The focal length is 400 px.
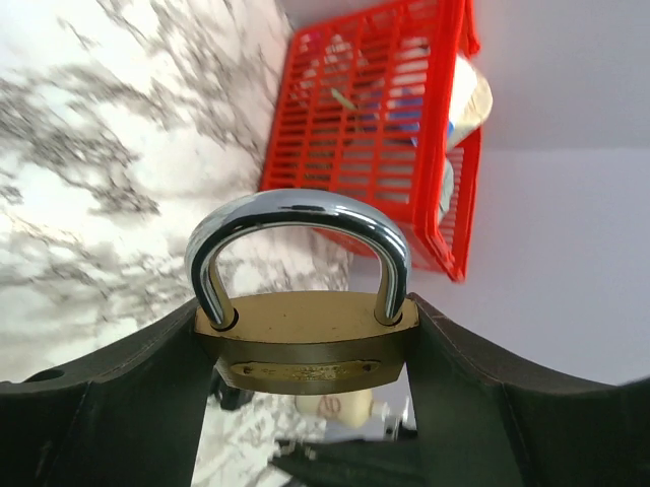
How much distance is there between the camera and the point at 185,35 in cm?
39.2

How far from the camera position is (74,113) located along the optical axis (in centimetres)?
30.0

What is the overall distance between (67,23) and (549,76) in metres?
0.640

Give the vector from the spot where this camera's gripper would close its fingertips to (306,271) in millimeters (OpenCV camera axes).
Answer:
(-31, 21, 539)

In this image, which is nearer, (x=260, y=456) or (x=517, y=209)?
(x=260, y=456)

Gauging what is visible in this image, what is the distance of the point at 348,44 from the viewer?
507 millimetres

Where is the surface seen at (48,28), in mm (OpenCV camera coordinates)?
(-198, -155, 278)

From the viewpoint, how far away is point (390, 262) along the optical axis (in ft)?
0.315

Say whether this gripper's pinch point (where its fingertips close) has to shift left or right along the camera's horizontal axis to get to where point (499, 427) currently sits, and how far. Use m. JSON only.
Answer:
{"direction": "right", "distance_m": 0.032}

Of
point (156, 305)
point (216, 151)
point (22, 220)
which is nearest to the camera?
point (22, 220)

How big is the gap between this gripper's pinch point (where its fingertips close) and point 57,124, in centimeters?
26.3

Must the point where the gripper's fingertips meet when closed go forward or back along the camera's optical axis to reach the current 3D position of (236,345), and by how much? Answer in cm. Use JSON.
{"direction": "back", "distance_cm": 3.4}

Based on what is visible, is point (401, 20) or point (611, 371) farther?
point (611, 371)

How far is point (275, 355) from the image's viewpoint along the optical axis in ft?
0.375

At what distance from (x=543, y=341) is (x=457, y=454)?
798 millimetres

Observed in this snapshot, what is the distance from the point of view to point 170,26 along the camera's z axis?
1.226 feet

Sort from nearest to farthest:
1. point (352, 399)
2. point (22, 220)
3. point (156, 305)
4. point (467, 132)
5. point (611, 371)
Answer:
point (22, 220)
point (156, 305)
point (467, 132)
point (352, 399)
point (611, 371)

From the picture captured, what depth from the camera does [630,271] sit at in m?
0.728

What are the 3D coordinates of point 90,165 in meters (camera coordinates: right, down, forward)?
(-0.190, -0.066, 0.316)

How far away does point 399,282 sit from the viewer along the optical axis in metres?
0.103

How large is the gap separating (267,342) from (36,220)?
26.2cm

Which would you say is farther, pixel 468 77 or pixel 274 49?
pixel 274 49

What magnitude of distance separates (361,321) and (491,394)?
6.1cm

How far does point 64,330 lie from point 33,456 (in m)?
0.304

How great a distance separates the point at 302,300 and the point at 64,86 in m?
0.282

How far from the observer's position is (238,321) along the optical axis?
0.397 ft

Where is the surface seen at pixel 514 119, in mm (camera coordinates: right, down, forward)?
(355, -246, 751)
